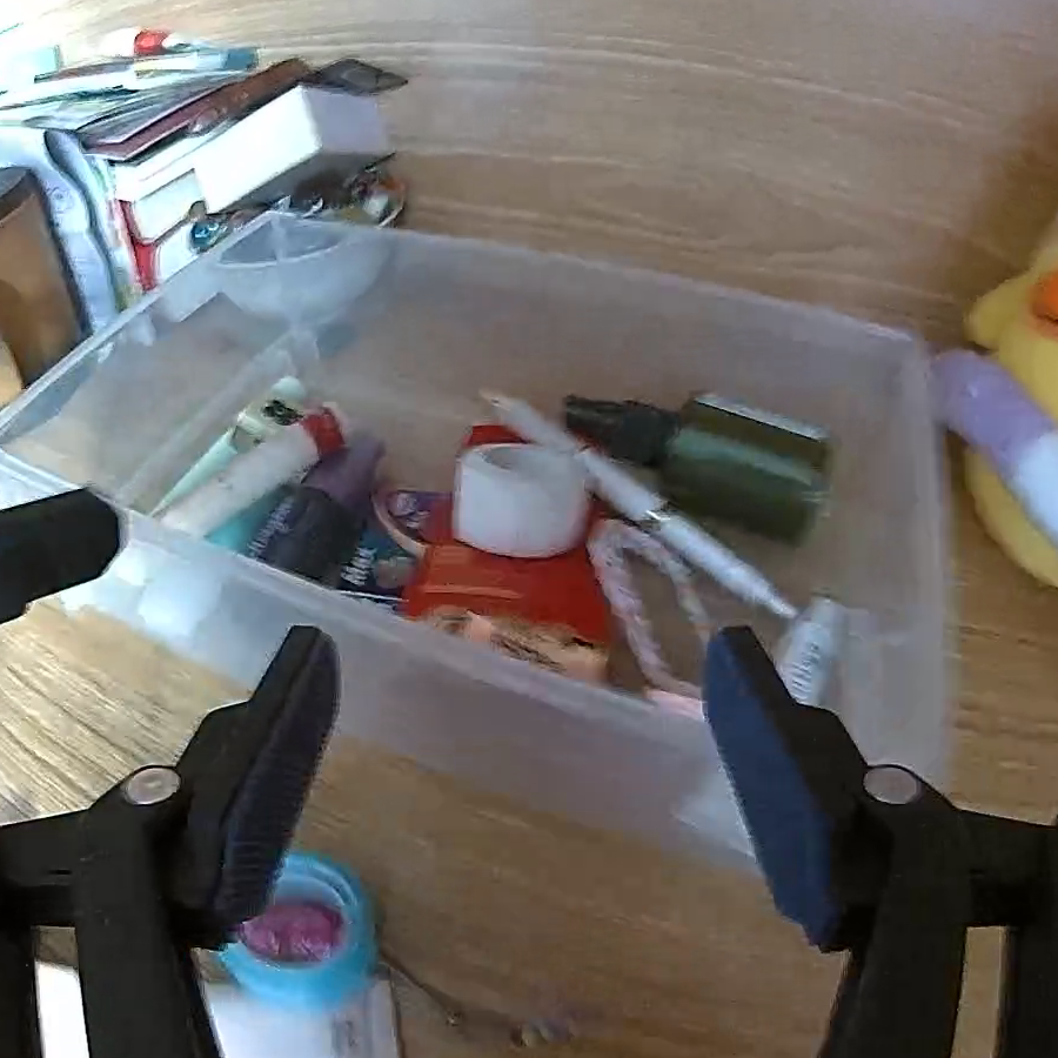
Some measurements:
Query: Which of the two gets the larger horizontal pixel coordinate, the dark green bottle near x=741, y=464 or the tape roll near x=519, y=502?
Result: the dark green bottle
Query: Suppose this picture is shown in a mirrored, selfie-style preview. Does the dark green bottle near x=741, y=464 appear on the left or right side of the tape roll?
Result: left
